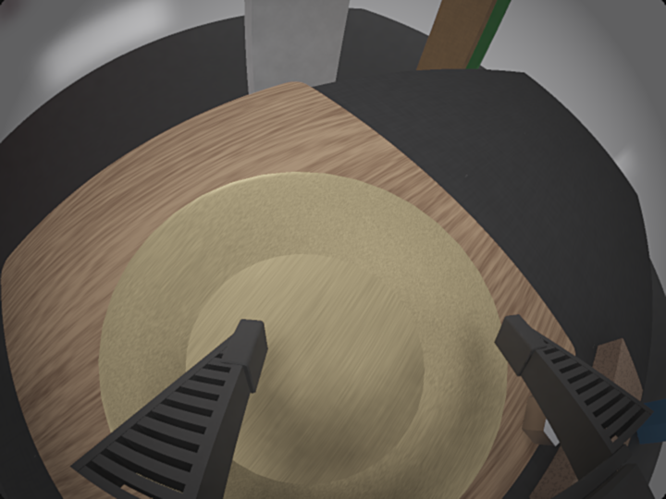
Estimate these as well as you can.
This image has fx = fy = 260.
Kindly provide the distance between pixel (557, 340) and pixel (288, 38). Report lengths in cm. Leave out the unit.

134.9

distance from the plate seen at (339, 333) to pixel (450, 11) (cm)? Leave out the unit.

142.0

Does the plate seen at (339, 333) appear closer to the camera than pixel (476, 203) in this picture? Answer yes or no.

Yes.

